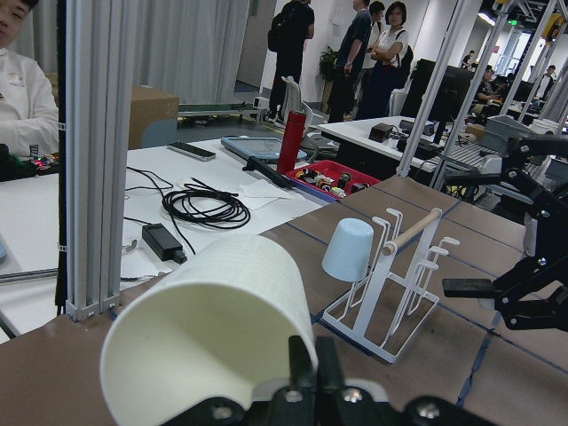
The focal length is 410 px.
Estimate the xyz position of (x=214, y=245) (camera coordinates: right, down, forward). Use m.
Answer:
(-0.035, 0.015, 0.199)

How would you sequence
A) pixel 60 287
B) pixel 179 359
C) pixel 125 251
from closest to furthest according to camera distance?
pixel 179 359 → pixel 60 287 → pixel 125 251

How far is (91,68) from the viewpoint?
1.377 feet

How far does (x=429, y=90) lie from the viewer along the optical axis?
4.378ft

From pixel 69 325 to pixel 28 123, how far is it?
3.387ft

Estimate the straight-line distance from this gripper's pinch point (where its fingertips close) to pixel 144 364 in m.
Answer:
0.069

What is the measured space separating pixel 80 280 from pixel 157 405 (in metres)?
0.417

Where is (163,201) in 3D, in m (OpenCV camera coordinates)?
(-0.313, -0.033, 1.054)

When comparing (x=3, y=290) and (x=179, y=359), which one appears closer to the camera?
(x=179, y=359)

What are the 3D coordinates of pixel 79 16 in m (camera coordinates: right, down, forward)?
(-0.197, -0.189, 0.390)

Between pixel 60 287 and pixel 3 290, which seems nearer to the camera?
pixel 60 287

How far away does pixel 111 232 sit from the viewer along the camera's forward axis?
1.742 ft

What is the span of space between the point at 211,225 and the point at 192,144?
0.603 m

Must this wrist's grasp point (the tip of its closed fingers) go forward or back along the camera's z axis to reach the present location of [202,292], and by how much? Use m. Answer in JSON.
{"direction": "forward", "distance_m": 0.048}

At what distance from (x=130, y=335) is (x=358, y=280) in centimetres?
53.9

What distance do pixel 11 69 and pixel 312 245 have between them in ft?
3.860

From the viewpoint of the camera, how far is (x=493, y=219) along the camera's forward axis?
4.287 feet

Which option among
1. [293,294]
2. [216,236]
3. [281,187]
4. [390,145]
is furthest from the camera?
[390,145]

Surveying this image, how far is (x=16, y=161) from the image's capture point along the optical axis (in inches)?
41.15

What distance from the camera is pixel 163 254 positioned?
2.777 feet

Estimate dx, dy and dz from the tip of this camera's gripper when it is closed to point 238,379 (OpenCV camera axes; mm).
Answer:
(-34, 17, 26)

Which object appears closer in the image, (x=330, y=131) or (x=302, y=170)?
(x=302, y=170)

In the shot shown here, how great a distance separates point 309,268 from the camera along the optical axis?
2.666ft

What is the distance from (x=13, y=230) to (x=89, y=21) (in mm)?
610

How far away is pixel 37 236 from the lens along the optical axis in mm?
835

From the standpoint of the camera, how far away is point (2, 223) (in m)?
0.849

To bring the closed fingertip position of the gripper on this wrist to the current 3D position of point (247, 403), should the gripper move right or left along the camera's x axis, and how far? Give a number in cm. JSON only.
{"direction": "left", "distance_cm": 2.9}
